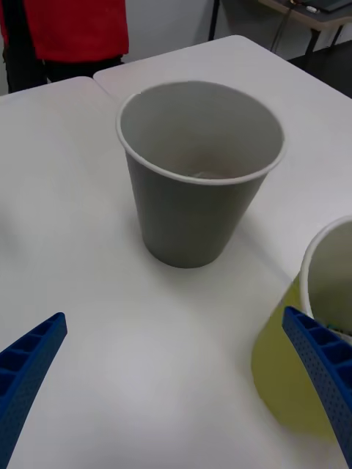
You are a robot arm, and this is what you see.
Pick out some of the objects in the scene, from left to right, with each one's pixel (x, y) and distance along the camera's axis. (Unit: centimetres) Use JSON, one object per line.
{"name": "gray paper cup", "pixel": [198, 153], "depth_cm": 48.7}
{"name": "yellow paper cup", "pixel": [322, 289], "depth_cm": 37.8}

